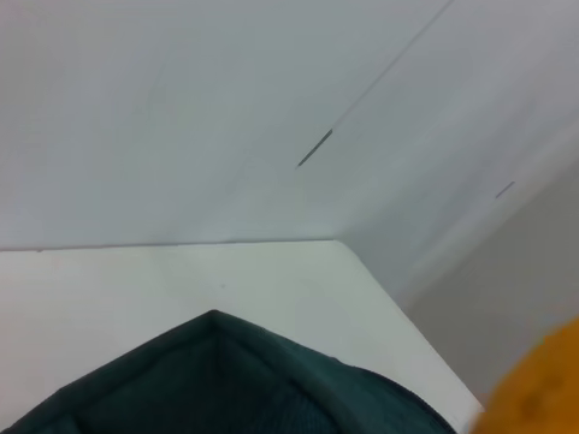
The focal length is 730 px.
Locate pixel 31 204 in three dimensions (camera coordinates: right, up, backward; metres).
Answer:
(-0.156, 0.007, -0.439)

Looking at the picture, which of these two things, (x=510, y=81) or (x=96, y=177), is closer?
(x=96, y=177)

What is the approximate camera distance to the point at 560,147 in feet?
4.110

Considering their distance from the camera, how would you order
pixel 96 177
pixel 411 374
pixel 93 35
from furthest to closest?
1. pixel 411 374
2. pixel 96 177
3. pixel 93 35

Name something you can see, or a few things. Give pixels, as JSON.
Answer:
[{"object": "banana", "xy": [557, 426]}]

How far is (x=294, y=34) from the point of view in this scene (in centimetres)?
46.1

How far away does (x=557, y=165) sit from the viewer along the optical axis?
137.7 cm

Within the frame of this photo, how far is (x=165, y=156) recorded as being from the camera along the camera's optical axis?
0.489 meters

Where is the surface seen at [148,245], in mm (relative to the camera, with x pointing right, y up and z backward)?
(-115, -24, -592)

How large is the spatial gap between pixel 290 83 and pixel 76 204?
0.168m

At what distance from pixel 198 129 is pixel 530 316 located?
1233 mm

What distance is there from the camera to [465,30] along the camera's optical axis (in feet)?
2.021

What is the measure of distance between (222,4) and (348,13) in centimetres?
11.6

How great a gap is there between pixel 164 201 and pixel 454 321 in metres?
1.201

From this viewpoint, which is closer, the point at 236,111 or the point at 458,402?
the point at 236,111

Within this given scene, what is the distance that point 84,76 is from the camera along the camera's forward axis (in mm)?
373

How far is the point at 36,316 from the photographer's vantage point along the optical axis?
44.4 centimetres

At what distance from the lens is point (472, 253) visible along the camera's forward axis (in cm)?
159.2
